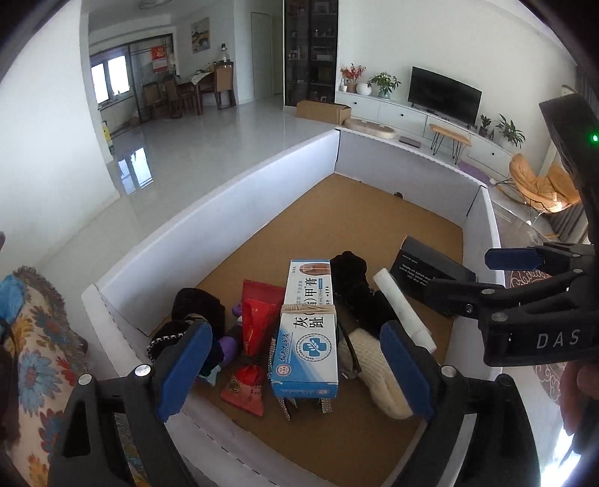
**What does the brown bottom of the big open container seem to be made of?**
Cardboard

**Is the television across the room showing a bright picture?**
No, its screen is dark.

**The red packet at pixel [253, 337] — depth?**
0.2 m

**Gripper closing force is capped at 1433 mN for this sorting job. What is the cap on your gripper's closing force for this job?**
My gripper's closing force is capped at 1433 mN.

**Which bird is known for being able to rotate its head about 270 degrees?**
The owl

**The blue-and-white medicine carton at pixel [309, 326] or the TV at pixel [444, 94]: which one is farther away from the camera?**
the TV

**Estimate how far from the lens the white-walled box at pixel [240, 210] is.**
0.3 m

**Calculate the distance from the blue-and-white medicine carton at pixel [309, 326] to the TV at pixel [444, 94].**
3.0 m

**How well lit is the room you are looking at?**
The room is brightly lit, with light reflecting off the glossy floor.

